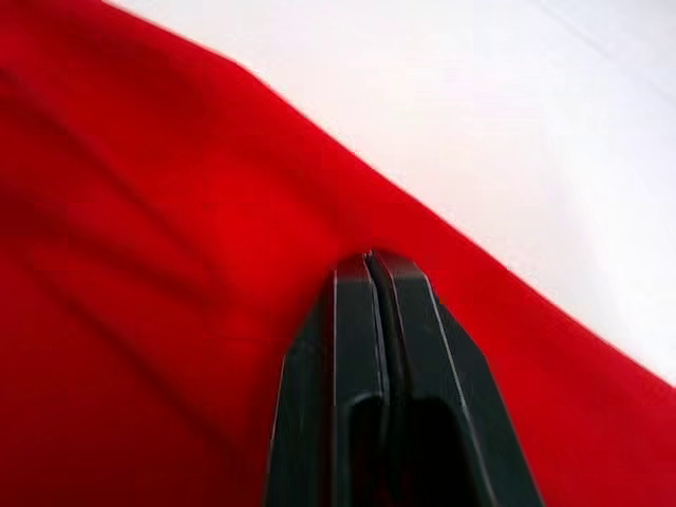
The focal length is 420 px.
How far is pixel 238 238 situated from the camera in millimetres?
95

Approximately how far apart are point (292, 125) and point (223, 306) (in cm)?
5.2

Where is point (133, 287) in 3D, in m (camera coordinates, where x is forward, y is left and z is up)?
(0.087, 0.043, -0.008)

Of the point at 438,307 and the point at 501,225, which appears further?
the point at 501,225

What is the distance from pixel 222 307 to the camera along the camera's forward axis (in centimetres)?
8.8

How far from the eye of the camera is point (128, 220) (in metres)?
0.091

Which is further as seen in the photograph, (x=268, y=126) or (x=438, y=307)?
(x=268, y=126)

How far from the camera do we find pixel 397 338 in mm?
61

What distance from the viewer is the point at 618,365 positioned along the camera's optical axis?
10.1 cm

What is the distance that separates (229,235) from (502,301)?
0.227 feet

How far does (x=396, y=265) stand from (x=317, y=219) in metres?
0.030

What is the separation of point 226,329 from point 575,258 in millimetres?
102

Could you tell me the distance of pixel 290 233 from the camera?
98mm

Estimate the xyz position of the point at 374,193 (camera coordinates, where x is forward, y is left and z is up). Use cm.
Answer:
(10.8, -0.9, 1.5)

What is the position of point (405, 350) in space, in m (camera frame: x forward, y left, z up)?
(0.059, -0.009, -0.014)

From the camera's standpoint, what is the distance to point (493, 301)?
105 mm

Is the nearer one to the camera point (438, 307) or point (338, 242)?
point (438, 307)

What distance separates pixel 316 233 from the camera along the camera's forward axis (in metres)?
0.098

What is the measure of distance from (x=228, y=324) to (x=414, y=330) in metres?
0.043

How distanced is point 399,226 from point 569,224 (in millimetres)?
68

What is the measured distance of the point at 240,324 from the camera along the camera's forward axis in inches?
3.45
